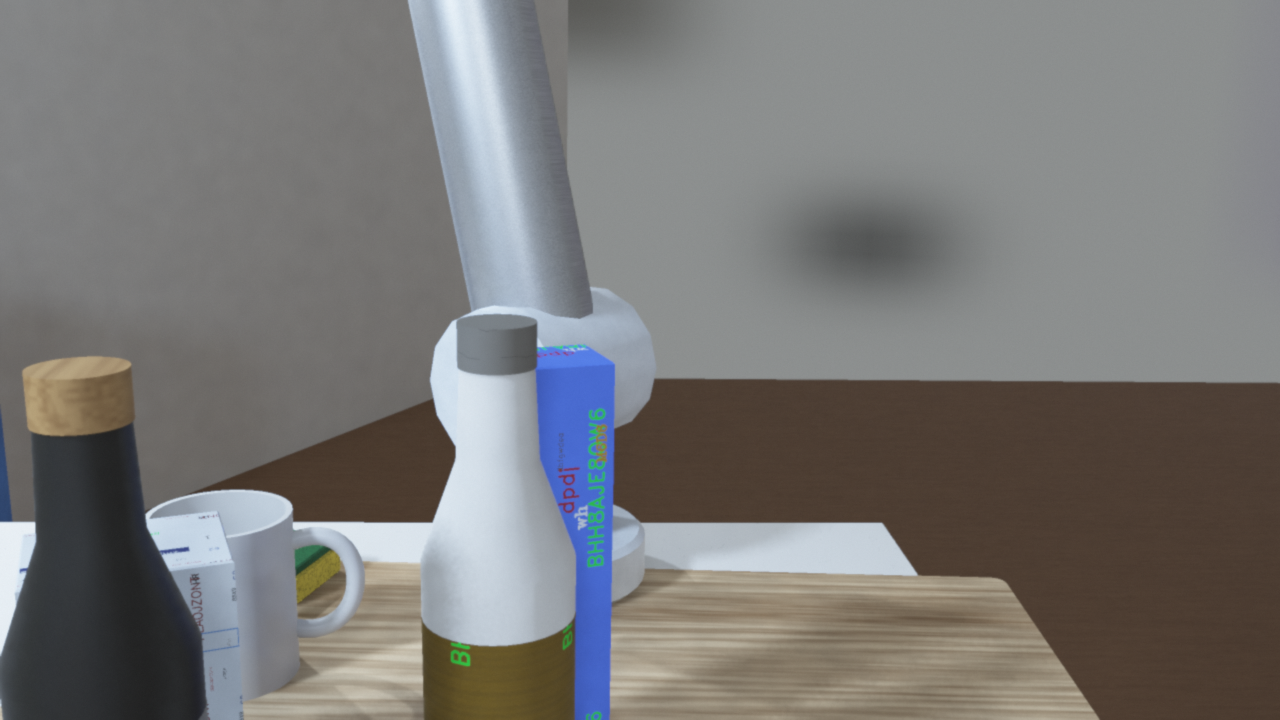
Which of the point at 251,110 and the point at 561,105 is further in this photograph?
the point at 561,105

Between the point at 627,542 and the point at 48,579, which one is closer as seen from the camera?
the point at 48,579

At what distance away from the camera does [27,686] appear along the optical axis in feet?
1.172

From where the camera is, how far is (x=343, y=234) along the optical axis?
4.228 metres

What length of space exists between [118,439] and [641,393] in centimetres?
43.8

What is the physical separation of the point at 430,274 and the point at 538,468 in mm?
4373

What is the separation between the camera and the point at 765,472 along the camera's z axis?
13.159ft

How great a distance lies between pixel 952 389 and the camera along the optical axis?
16.944ft

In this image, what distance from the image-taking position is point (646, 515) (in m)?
3.591

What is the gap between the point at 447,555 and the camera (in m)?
0.444

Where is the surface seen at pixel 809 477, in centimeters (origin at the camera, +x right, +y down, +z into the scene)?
(56.1, 38.9, 396.9)

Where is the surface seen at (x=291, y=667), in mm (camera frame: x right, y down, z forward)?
(-188, 166, 646)

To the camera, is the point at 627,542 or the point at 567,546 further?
the point at 627,542

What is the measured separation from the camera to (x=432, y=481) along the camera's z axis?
385.5cm

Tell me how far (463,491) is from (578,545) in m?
0.101

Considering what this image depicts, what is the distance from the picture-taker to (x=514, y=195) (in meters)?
0.710

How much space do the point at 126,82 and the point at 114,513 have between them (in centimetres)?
330.8
